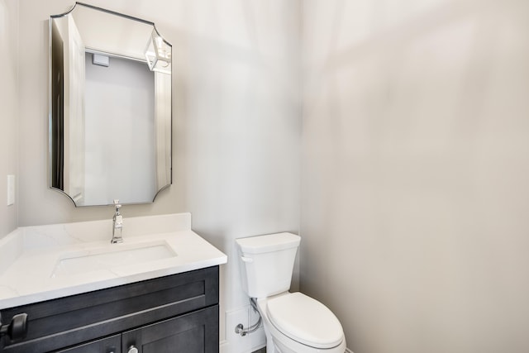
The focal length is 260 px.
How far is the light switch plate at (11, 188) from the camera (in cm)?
110.4
